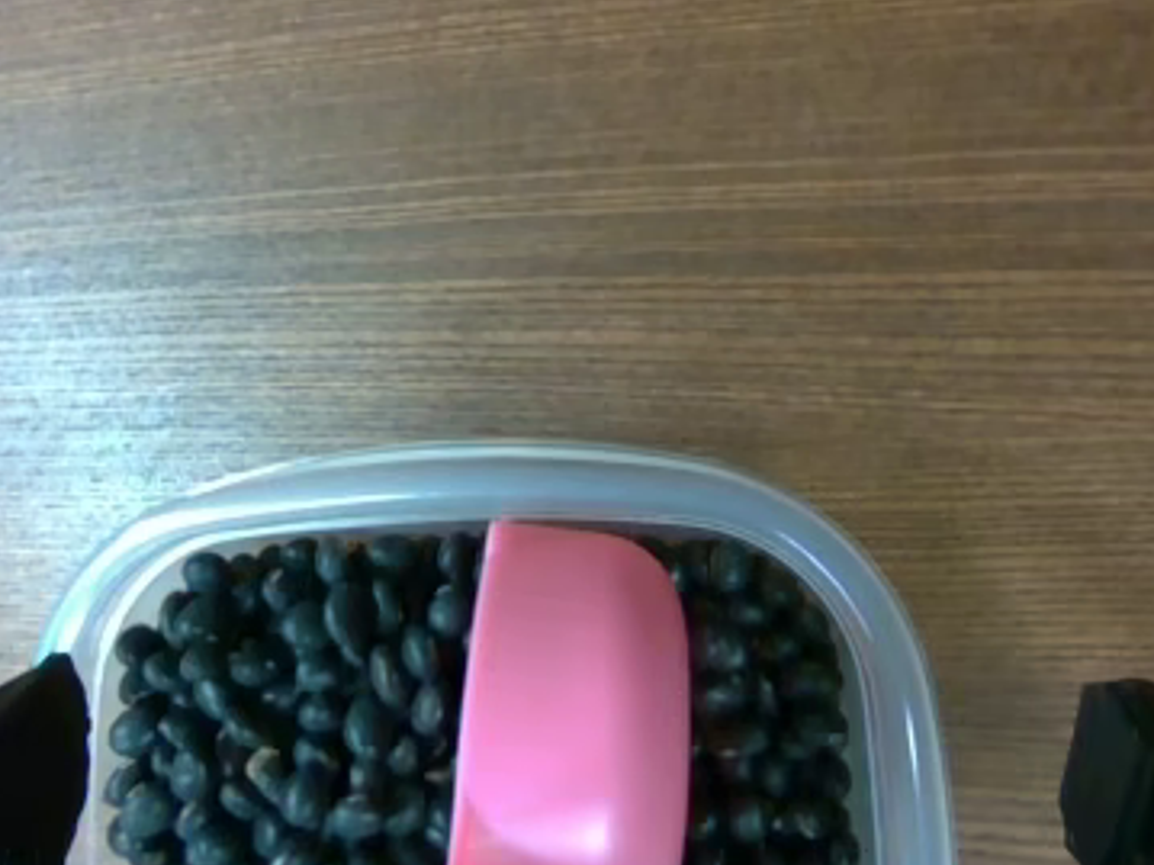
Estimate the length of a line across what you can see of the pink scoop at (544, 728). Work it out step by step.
Physical size ≈ 3.5 cm
Endpoints: (461, 721), (688, 741)
Apparent size = √((688 − 461)² + (741 − 721)²) = 228 px
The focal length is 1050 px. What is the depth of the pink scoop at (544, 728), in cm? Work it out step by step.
Depth = focal length × physical size / apparent size = 1050 × 3.5 / 228 = 16.1 cm
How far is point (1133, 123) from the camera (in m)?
0.231
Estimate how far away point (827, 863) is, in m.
0.184
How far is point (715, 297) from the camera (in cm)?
24.7
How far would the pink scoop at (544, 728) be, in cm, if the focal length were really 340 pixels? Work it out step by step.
Depth = focal length × physical size / apparent size = 340 × 3.5 / 228 = 5.2 cm
